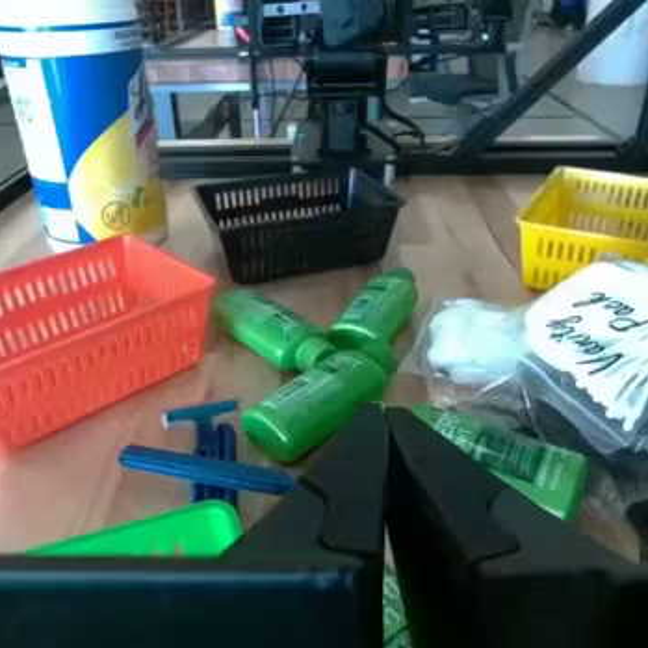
(1) Would you mind estimating how wide the black basket at (299, 223) is in mm? Leave out the unit.
Solution: 142
(2) What depth does the camera see the black basket at (299, 223) at in mm? Leave out the unit.
Solution: 459
